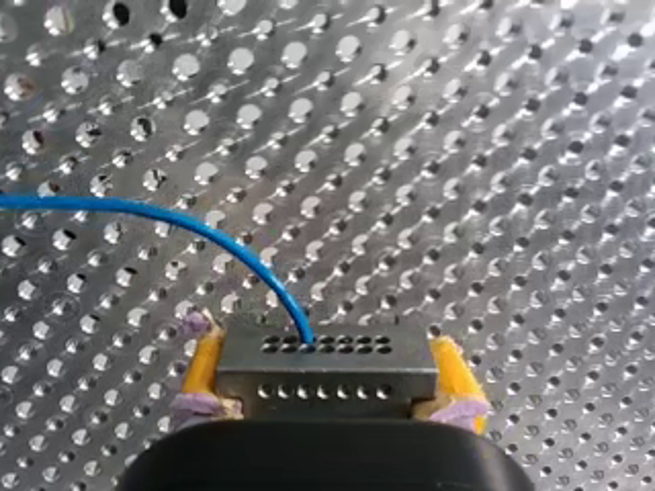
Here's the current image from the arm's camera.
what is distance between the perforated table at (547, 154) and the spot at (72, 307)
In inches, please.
Roughly 8.3 in
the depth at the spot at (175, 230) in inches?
Roughly 10.0 in
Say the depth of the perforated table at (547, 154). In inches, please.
Roughly 10.1 in
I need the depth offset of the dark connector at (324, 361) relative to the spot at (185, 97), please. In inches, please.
Roughly -3.7 in
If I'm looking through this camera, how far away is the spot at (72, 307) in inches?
Roughly 10.3 in
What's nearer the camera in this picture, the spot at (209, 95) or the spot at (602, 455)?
The spot at (209, 95)
